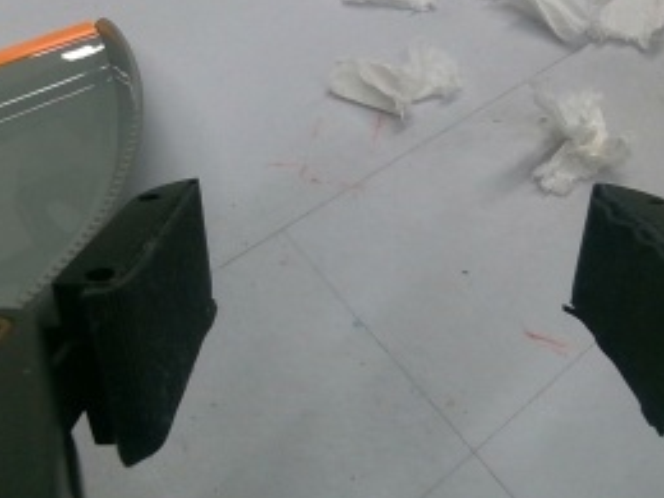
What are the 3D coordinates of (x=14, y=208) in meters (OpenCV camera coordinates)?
(-0.108, -0.014, 0.195)

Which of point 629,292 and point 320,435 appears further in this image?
point 320,435

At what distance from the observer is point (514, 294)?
0.572ft

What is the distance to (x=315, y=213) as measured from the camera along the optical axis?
0.19 metres

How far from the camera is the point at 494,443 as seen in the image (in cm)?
15.0

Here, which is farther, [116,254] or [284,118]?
[284,118]

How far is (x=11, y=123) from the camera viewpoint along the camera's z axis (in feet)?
0.70

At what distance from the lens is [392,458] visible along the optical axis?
0.488 ft

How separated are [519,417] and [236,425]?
8.0 centimetres

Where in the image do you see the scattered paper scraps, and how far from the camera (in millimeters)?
(583,139), 197 millimeters

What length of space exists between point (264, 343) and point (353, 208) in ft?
0.19

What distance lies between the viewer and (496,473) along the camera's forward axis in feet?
0.48

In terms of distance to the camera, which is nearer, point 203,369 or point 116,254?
point 116,254

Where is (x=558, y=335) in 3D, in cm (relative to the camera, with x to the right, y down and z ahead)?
(7.0, 2.7, 16.6)

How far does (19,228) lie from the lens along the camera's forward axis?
0.624 ft

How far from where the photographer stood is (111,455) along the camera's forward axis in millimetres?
151

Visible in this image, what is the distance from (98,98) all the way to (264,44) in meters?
0.07

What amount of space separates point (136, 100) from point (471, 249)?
127 mm
